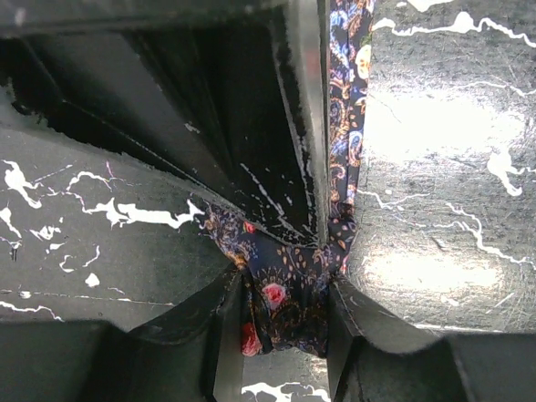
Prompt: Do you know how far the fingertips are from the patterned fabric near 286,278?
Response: roughly 2.6 centimetres

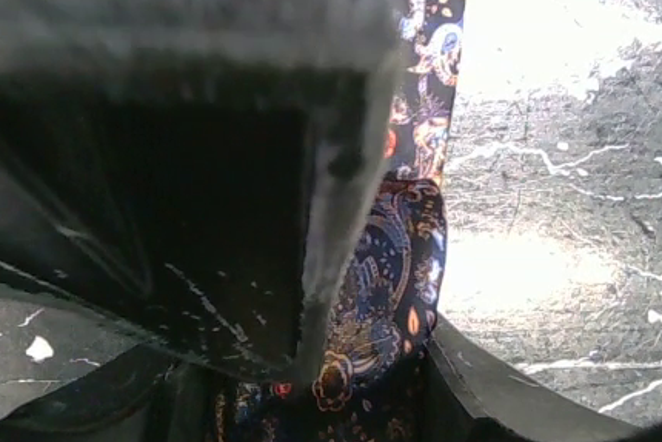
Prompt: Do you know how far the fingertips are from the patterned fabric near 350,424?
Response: roughly 4.6 centimetres

